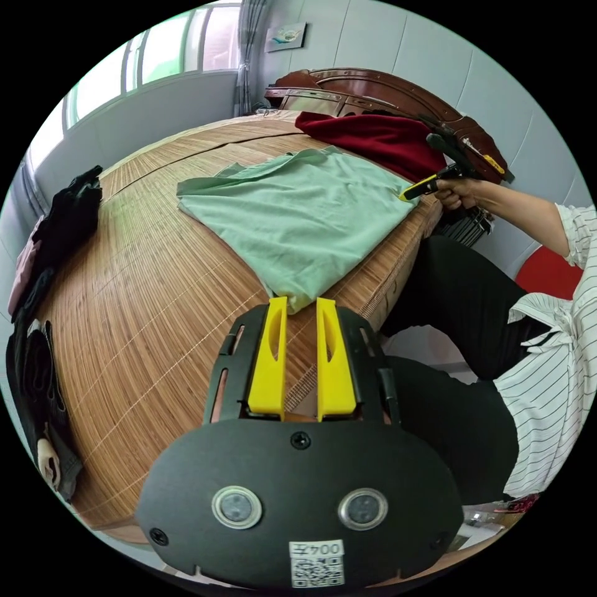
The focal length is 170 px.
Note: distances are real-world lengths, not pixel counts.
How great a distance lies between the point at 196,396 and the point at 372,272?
0.312 meters

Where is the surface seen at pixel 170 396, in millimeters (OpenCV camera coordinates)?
(-157, 111, 161)

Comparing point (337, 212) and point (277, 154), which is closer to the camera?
point (337, 212)

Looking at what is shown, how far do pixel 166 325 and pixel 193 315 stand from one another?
0.145ft

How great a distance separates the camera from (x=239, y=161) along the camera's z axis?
0.454 m

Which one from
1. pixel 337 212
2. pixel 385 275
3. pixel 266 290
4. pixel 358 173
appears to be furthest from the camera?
pixel 358 173

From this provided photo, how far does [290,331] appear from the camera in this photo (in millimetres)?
216

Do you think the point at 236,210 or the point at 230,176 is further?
the point at 230,176

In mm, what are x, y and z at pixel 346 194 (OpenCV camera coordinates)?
(120, -283, 390)

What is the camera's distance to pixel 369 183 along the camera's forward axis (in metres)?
0.450

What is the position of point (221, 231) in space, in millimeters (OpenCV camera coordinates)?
(-133, -123, 262)

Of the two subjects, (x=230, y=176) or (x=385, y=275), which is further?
(x=230, y=176)

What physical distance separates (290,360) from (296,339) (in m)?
0.028

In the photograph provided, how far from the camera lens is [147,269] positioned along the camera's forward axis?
0.235 m

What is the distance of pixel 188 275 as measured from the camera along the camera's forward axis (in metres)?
0.238

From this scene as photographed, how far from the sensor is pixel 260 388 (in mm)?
67

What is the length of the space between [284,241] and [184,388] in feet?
0.824

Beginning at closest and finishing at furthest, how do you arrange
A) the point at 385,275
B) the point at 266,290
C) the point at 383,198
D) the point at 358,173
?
1. the point at 266,290
2. the point at 385,275
3. the point at 383,198
4. the point at 358,173

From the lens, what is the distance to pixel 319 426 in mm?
50

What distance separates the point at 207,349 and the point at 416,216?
1.906 feet

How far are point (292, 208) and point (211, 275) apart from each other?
20.3 cm

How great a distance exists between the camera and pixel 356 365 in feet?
0.251

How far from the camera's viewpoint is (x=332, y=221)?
1.062 feet
